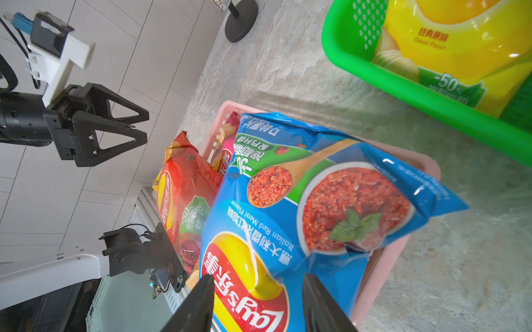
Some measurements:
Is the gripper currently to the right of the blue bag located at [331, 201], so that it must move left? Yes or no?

no

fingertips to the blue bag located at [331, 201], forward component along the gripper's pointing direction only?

That'd be 3.4 cm.

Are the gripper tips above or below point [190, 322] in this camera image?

In the camera image, the gripper tips are above point [190, 322].

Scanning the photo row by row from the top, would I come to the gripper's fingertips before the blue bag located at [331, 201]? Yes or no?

No.

